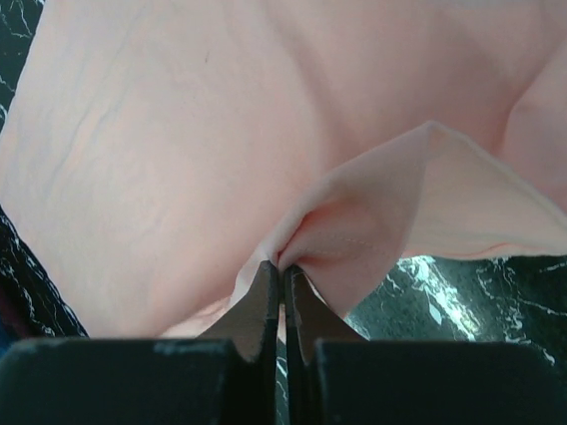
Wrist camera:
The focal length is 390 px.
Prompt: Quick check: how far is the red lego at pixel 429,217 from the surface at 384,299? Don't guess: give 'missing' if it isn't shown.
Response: missing

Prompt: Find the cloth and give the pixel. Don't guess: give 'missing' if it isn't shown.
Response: 263,128

